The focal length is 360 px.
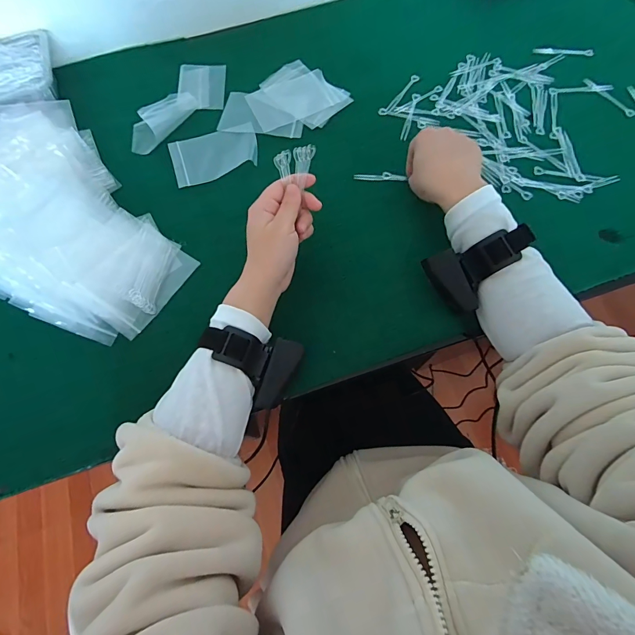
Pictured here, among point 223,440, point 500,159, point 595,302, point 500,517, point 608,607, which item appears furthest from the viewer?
point 595,302

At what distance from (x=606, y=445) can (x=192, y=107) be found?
607 millimetres

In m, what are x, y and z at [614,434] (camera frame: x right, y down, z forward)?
(0.207, 0.082, 0.249)

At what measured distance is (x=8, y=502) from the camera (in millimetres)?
1018

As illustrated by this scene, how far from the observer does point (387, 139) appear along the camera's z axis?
1.569 ft

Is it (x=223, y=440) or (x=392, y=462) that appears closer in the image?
(x=223, y=440)

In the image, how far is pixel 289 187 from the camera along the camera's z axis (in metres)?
0.371

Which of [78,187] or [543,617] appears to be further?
[78,187]

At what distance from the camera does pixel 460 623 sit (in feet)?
0.642

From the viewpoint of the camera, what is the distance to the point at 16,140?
420 millimetres

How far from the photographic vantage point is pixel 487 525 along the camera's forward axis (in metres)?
0.222

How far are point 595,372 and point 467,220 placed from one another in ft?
0.575

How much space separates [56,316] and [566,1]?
891 mm

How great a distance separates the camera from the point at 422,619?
0.193 m

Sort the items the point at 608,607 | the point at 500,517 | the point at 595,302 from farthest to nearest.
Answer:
the point at 595,302, the point at 500,517, the point at 608,607

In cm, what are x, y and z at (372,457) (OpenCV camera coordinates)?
(6.8, 17.1, 43.7)

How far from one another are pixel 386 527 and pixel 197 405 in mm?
180

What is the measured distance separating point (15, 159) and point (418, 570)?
0.556m

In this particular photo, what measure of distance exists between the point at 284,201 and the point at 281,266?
0.067 meters

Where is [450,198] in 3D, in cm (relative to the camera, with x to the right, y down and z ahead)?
(13.8, -12.4, 37.1)

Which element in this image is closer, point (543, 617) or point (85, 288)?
point (543, 617)

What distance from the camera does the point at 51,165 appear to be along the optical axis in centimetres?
40.5

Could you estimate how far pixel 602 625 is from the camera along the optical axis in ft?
0.391
